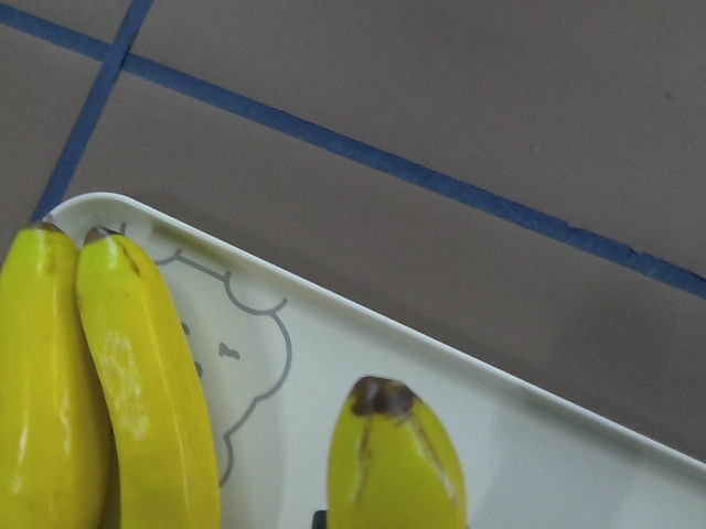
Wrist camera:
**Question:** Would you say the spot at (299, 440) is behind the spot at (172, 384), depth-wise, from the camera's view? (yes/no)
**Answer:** Yes

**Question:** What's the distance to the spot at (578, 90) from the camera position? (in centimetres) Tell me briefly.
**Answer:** I'd estimate 24.7 centimeters.

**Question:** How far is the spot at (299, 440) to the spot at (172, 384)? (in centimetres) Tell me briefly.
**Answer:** ~6.4 centimeters

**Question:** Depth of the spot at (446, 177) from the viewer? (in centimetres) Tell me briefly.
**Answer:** Estimated at 24.4 centimeters.

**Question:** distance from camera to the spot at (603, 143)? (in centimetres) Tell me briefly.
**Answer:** That's 24.4 centimeters.

